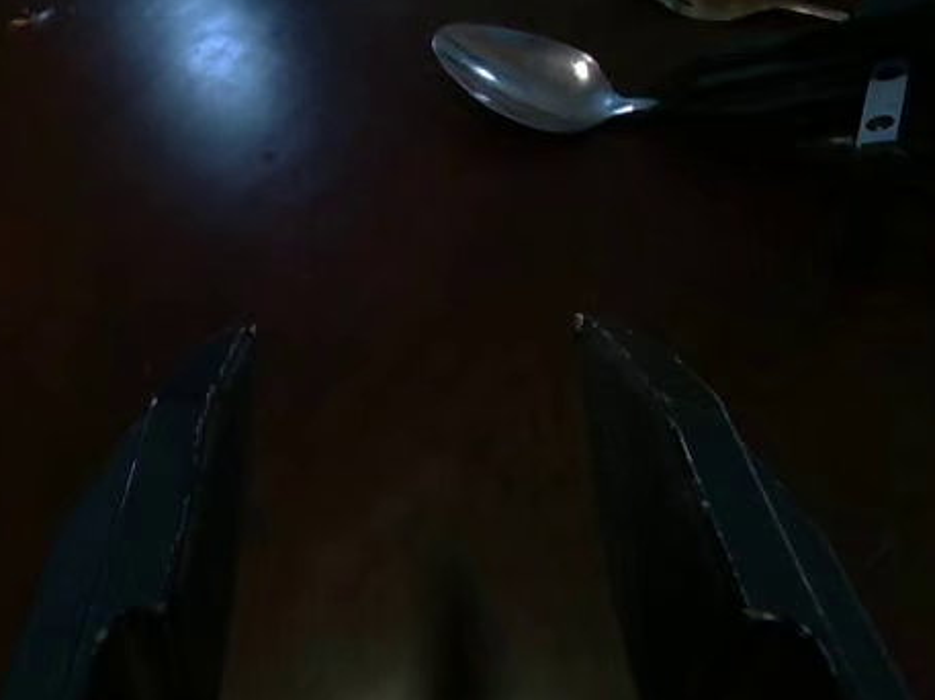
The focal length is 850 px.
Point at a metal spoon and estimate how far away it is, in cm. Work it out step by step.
Location: (535, 80)
Opposite edges: (434, 48), (631, 113)
Apparent span = sqrt((631 - 434)**2 + (113 - 48)**2) = 207 px
Physical span ~ 6.6 cm
Depth = focal length * physical span / apparent span = 850 * 6.6 / 207 = 27.1 cm
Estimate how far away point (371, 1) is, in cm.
33.3
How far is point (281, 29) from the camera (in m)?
0.335
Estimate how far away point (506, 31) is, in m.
0.283
